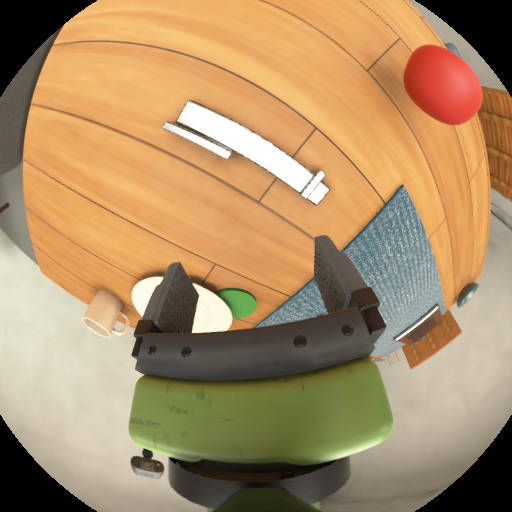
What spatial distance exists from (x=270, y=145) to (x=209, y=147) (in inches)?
2.80

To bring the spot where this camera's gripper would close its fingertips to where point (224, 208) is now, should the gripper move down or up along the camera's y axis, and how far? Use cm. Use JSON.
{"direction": "up", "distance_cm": 7.6}

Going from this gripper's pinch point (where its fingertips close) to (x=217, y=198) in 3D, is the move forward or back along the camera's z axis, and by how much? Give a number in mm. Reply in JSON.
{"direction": "forward", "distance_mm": 105}

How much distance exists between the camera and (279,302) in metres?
0.381

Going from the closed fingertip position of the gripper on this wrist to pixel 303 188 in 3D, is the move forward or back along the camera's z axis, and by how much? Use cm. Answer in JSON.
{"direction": "forward", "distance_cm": 8.9}

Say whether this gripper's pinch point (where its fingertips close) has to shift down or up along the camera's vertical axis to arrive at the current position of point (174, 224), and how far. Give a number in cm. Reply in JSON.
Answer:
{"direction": "up", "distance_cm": 5.8}

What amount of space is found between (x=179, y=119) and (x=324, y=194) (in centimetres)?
21.1

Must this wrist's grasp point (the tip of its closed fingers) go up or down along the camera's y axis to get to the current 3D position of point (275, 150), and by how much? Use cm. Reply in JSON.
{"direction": "up", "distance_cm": 13.6}

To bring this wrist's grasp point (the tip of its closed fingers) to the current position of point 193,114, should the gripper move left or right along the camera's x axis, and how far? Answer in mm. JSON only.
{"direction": "left", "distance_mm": 68}

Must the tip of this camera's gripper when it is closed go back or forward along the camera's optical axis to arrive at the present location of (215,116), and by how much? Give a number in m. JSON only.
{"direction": "forward", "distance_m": 0.030}

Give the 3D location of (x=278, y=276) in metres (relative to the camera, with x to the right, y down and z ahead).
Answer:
(0.042, 0.038, 0.332)

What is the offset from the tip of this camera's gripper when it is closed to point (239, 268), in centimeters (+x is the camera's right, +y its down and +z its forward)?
(-2.4, 1.2, 18.5)

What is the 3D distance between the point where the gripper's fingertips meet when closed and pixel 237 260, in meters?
0.175

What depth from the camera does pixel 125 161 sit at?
186mm

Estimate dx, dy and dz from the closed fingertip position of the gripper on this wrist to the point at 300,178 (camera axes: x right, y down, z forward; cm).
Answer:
(6.1, -10.9, 8.3)

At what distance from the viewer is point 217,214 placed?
0.251 metres

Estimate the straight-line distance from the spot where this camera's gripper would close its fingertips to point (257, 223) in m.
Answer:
0.144

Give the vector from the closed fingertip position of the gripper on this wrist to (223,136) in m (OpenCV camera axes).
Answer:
(-0.033, -0.149, 0.046)

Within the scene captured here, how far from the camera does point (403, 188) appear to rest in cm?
21.7

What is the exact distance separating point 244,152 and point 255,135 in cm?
2.5
